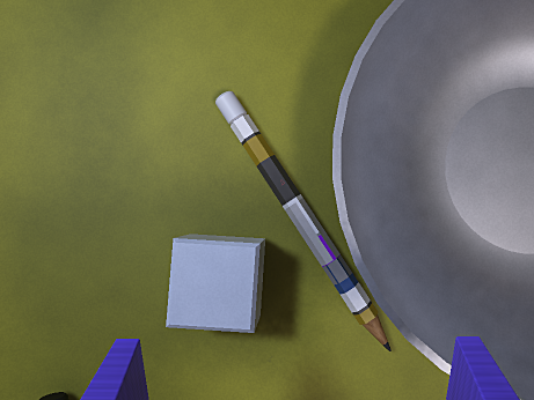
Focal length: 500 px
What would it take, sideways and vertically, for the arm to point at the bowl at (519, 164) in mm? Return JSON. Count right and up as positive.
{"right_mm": 97, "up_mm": 13}
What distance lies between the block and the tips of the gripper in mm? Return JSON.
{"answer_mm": 65}
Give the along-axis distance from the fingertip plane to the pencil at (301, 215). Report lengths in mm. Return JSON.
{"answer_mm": 89}
